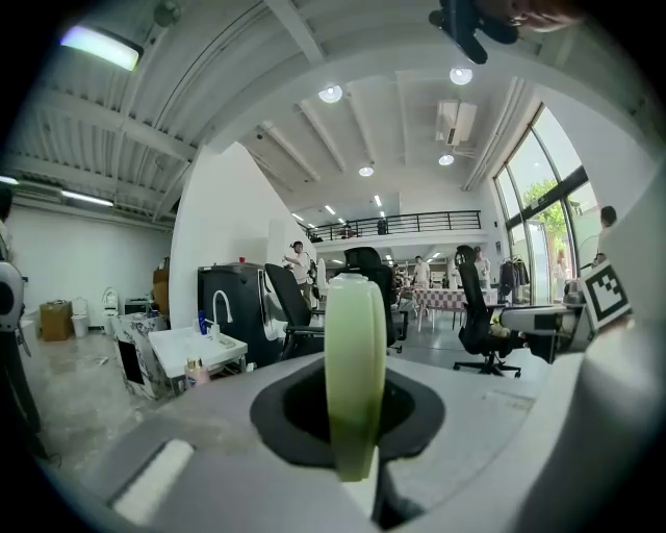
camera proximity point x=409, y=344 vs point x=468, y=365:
point x=468, y=365
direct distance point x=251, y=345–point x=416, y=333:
2.3 m
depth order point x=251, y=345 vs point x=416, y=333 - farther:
point x=416, y=333
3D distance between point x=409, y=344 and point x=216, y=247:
2.8 m
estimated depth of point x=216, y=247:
1.6 m
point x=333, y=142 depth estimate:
4.6 m
